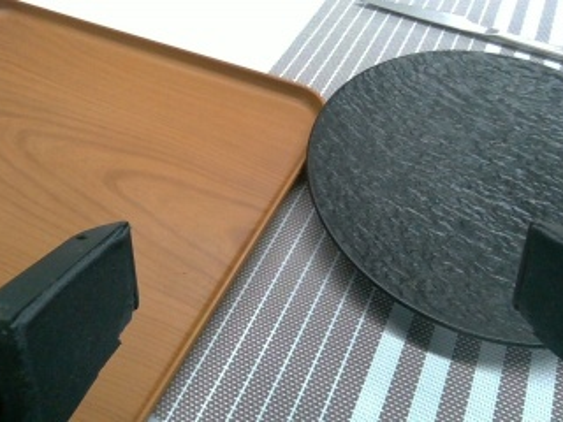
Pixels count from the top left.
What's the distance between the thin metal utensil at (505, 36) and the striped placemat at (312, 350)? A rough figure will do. About 30 centimetres.
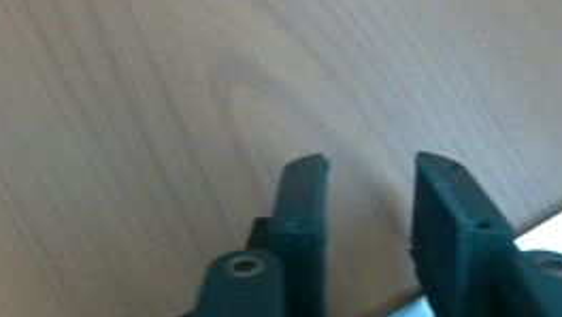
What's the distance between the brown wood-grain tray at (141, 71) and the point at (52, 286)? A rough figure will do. About 7 centimetres.
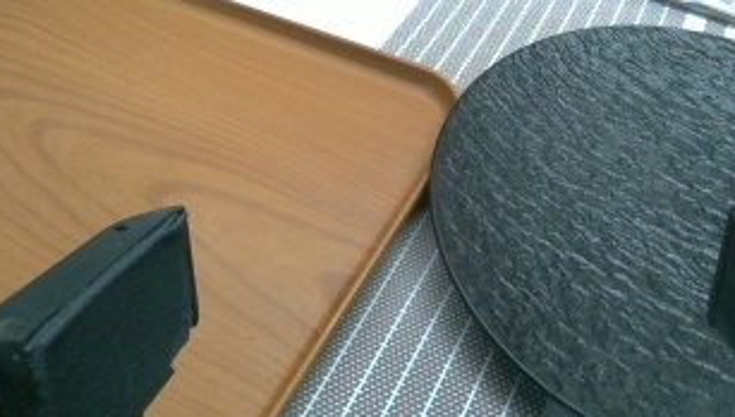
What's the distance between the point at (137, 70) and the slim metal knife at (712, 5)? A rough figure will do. About 34 centimetres.
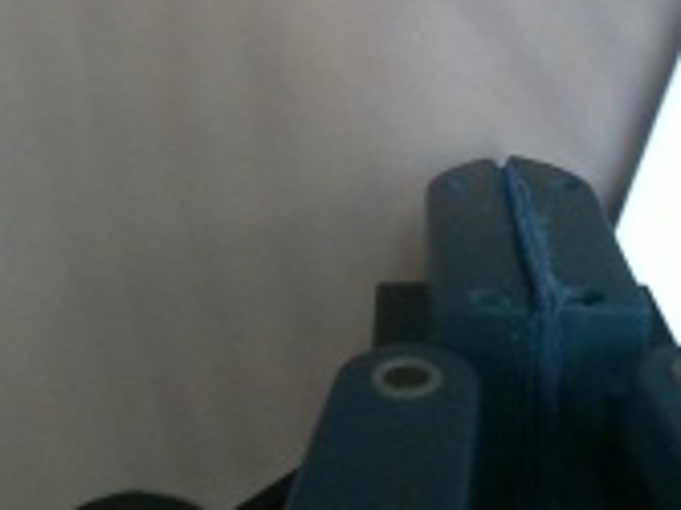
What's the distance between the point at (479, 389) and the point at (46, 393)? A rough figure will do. About 6 centimetres.
